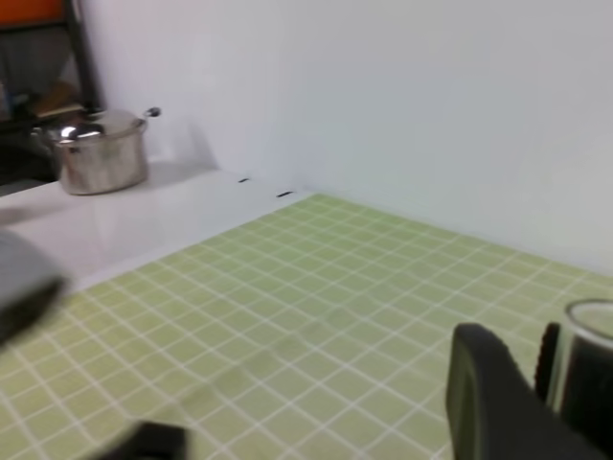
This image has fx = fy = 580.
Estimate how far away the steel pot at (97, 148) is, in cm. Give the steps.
True size ≈ 17.6 cm
Edge pixels: (97, 113), (102, 192)
Apparent size = sqrt((102 - 97)^2 + (192 - 113)^2) = 79 px
Depth = focal length * true size / apparent size = 580 * 17.6 / 79 = 129.2 cm
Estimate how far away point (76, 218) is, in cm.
112.9
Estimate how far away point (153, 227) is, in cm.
104.5
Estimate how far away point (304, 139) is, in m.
1.11
